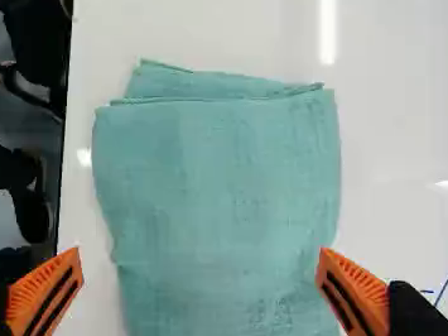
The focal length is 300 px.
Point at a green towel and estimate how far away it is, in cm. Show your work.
Pixel: (217, 164)
Opposite edges: (111, 234), (333, 234)
Apparent span = 333 - 111 = 222 px
Actual span ~ 16.8 cm
Depth = focal length * actual span / apparent span = 300 * 16.8 / 222 = 22.7 cm
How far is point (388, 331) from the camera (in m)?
0.115
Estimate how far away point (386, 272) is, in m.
0.243
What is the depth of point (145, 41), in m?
0.250
